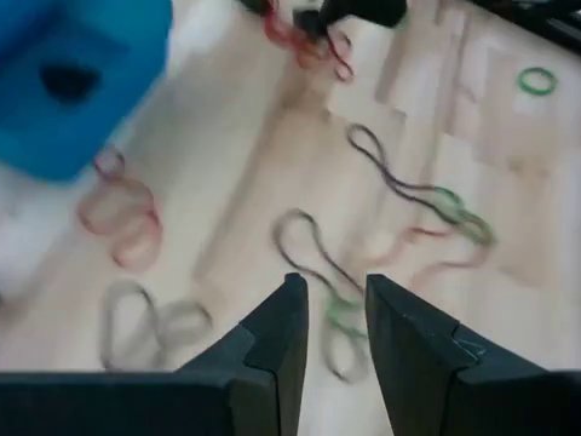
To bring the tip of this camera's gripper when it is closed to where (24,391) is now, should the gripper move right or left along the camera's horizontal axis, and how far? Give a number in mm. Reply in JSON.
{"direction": "left", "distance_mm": 37}

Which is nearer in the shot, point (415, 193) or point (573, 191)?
point (415, 193)

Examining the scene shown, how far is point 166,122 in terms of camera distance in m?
0.360

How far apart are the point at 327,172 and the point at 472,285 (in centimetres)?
17.1

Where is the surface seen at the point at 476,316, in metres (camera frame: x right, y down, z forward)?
(0.166, 0.088, 0.342)

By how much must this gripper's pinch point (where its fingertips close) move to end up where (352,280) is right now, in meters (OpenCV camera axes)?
(0.040, 0.033, 0.222)

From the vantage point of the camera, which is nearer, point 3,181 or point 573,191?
point 3,181

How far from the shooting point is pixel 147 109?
0.362 m

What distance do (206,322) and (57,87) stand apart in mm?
234

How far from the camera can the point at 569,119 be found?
0.502m

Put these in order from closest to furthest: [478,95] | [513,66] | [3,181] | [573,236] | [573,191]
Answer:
[3,181] → [573,236] → [573,191] → [478,95] → [513,66]

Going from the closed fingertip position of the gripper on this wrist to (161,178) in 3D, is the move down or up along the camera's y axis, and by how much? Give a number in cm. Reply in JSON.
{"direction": "up", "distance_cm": 5.3}

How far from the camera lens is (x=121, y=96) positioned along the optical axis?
31.9cm

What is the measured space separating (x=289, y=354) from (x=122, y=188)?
29.2 centimetres

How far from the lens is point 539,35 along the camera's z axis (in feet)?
1.882

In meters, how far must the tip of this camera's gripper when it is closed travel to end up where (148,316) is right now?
0.215

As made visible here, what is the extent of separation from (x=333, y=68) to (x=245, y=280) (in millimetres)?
268

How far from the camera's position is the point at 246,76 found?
0.407 m

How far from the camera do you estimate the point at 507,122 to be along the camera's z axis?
1.539ft

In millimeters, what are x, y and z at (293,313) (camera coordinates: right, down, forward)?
(1, 19, 80)

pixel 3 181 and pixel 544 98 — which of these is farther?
pixel 544 98

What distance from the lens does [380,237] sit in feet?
1.169

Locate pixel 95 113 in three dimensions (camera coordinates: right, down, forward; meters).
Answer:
(-0.143, -0.077, 0.291)

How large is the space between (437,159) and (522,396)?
1.332 ft

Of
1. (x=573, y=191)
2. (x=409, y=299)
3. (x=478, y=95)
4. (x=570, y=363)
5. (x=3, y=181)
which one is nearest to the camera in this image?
(x=409, y=299)

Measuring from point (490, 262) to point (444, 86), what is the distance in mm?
226

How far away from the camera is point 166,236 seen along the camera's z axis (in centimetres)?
31.3
